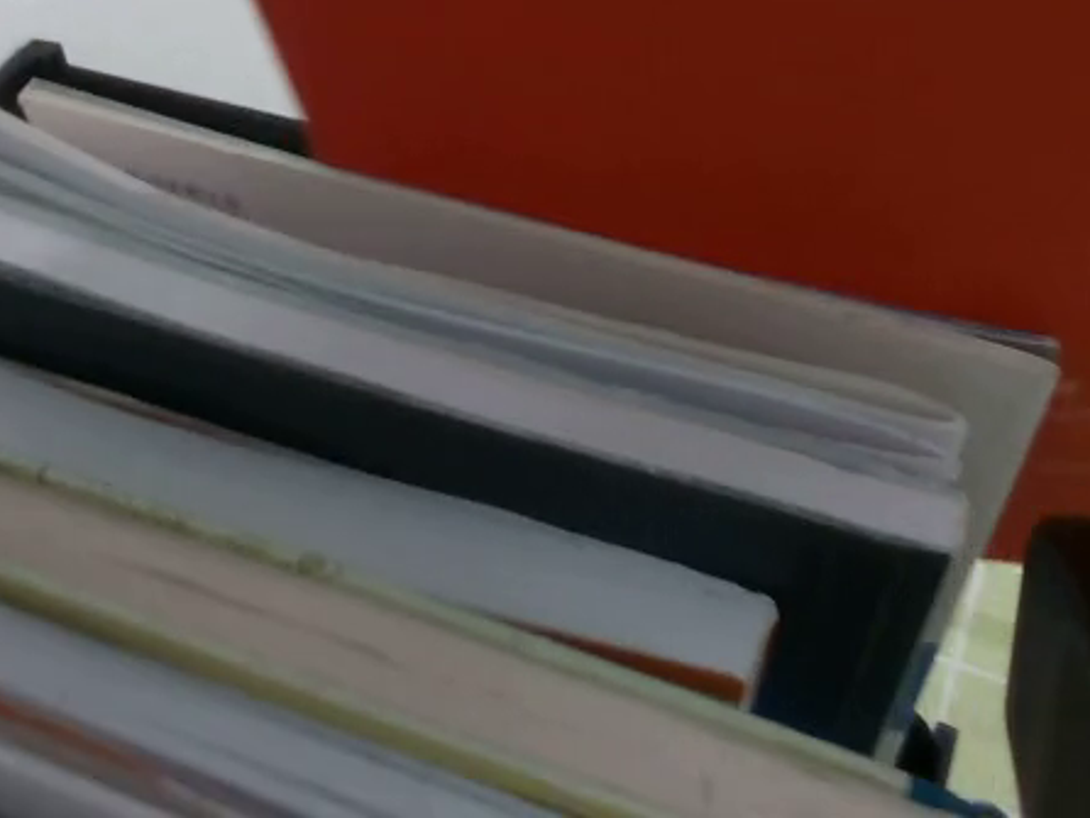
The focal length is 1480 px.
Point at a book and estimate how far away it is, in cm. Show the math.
Position in the image: (468, 694)
Endpoints: (388, 743), (437, 606)
Apparent span = sqrt((437 - 388)**2 + (743 - 606)**2) = 145 px
Physical span ~ 2.5 cm
Depth = focal length * physical span / apparent span = 1480 * 2.5 / 145 = 25.5 cm
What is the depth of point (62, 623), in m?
0.26
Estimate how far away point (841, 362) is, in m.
0.27
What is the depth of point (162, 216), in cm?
29.2
